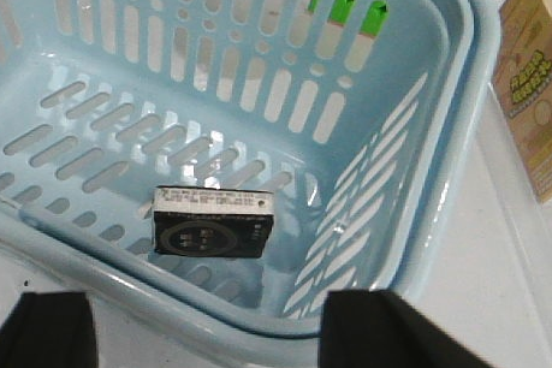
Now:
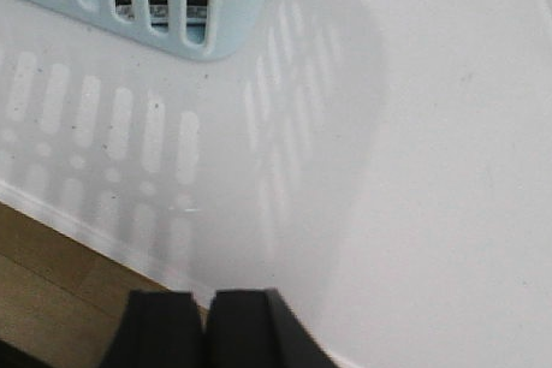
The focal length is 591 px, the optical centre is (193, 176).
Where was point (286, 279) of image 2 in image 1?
out of view
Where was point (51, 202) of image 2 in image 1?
out of view
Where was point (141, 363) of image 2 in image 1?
on the gripper
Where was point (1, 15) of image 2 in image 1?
hidden
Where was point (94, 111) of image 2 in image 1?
out of view
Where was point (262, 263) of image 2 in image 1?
out of view
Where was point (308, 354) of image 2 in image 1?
on the gripper
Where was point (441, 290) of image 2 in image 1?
out of view
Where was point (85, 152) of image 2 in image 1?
out of view
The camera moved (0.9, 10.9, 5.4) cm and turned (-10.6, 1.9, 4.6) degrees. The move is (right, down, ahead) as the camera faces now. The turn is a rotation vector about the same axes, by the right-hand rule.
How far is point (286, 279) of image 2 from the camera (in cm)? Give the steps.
Same point in image 1: out of view, so can't triangulate
Depth ≈ 30.1 cm
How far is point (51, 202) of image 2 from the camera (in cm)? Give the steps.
Same point in image 1: out of view, so can't triangulate
Depth ≈ 30.7 cm
